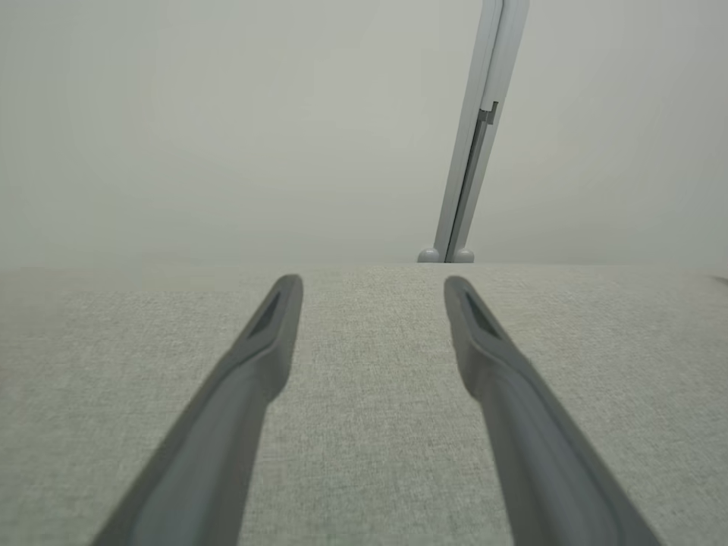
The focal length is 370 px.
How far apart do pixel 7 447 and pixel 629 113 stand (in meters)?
0.82

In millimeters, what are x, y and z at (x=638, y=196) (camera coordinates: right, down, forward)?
(523, -145, 673)

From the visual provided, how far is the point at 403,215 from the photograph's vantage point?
64.2 centimetres

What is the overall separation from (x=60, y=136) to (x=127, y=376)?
489 mm

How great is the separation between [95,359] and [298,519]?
0.515 ft

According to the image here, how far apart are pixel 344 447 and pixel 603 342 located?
21.0 cm

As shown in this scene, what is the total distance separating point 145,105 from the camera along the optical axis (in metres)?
0.51

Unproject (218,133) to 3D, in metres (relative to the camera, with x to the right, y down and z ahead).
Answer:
(-0.211, -0.202, 0.541)

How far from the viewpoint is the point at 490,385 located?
0.07m

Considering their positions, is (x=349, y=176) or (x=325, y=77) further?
(x=349, y=176)

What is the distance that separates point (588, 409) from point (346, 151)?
0.48m

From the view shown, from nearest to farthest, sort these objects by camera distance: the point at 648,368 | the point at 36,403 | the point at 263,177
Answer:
the point at 36,403 < the point at 648,368 < the point at 263,177

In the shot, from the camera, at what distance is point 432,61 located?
1.709 ft

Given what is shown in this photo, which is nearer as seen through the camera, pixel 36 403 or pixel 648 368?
pixel 36 403

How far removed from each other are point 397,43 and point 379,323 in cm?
42.6

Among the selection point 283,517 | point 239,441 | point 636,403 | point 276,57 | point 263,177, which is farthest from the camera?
point 263,177

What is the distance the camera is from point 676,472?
0.18 m

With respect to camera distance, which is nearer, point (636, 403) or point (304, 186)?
point (636, 403)

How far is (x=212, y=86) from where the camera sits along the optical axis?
20.03 inches

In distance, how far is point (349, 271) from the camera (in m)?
0.35

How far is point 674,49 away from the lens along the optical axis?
0.54 m

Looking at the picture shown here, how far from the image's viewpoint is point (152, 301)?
284 millimetres

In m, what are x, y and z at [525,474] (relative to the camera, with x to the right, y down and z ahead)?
(0.025, 0.032, 0.058)
